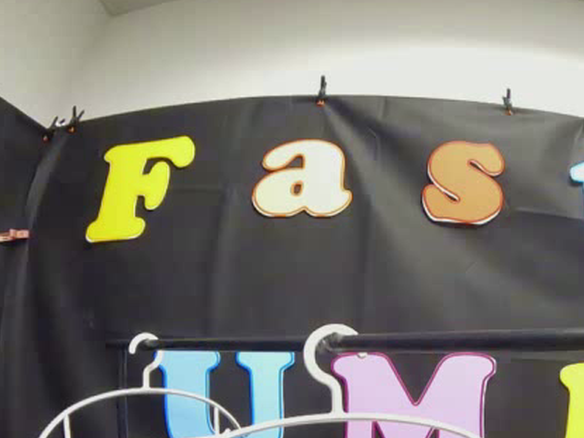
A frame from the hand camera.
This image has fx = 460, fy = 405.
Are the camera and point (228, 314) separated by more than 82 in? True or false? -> false
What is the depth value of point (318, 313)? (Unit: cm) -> Roughly 93.8 cm from the viewpoint.
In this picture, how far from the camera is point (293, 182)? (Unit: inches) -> Somewhere near 42.1 in.
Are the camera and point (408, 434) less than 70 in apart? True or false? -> true
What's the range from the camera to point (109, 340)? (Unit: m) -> Roughly 0.989 m from the viewpoint.
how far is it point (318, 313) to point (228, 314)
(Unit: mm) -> About 199 mm.
